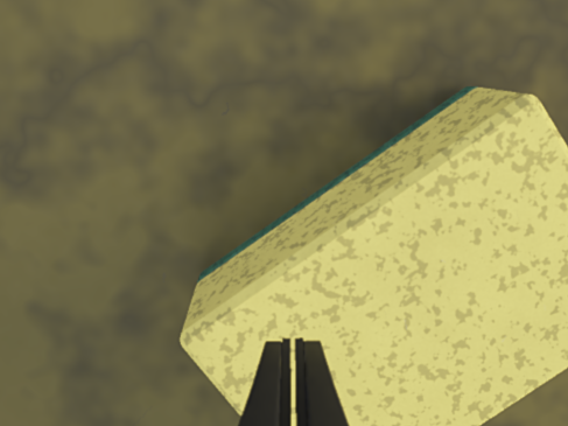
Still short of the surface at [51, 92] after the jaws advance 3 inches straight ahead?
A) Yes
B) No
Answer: B
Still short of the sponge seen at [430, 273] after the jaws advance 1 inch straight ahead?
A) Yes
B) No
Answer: B
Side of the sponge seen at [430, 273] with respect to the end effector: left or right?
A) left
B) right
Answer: B
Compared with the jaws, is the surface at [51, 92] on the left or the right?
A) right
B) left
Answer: B
